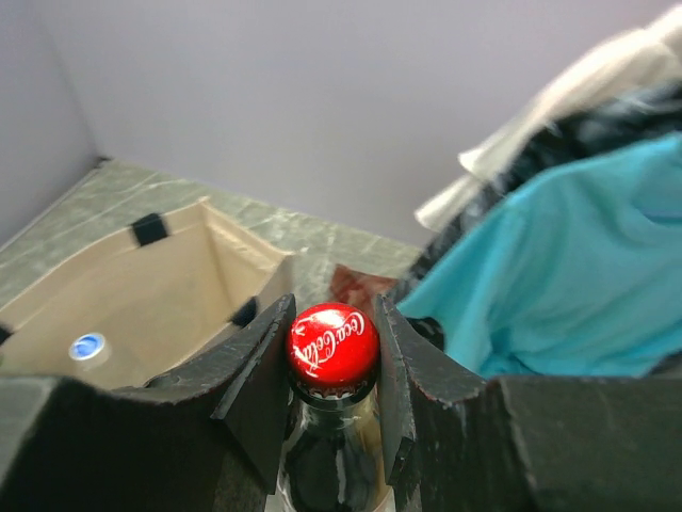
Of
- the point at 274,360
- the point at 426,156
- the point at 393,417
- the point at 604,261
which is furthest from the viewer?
the point at 426,156

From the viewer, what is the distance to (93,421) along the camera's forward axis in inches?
1.64

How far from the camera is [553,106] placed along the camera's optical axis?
15.02 inches

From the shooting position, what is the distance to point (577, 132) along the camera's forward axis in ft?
1.096

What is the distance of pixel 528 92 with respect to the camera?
573mm

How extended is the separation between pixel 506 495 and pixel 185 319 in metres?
0.616

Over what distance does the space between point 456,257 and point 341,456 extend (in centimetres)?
28.6

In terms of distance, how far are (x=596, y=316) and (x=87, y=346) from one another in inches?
23.32

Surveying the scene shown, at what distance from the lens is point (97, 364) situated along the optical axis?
428 millimetres

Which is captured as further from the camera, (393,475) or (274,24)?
(274,24)

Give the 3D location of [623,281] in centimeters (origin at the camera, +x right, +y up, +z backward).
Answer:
(29.4, -2.9, -44.4)

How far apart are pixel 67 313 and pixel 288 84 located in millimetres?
460

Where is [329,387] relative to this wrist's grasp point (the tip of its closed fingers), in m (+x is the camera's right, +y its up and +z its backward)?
(0.000, -0.018, 0.034)

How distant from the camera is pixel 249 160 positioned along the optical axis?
82.3cm

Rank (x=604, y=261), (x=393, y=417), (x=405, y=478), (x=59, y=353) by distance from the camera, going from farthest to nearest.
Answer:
(x=59, y=353), (x=604, y=261), (x=393, y=417), (x=405, y=478)

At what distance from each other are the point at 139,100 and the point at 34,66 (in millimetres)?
182

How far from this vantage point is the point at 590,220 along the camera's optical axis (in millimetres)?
369

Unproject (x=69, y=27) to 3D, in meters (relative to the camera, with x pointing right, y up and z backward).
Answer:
(-0.499, 0.404, -0.740)

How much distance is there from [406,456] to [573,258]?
0.399 m

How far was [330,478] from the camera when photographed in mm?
134

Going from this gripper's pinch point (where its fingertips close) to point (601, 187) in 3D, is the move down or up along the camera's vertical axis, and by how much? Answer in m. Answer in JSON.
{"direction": "up", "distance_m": 0.073}

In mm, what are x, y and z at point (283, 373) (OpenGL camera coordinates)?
(-20, -37, -129)

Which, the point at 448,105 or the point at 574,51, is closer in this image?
the point at 574,51

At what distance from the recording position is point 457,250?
1.278 feet

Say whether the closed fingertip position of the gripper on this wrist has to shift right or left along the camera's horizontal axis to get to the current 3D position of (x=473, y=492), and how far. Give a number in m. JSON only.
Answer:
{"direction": "right", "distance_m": 0.019}

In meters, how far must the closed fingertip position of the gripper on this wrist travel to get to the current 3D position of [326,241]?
0.676

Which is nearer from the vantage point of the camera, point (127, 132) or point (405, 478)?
point (405, 478)
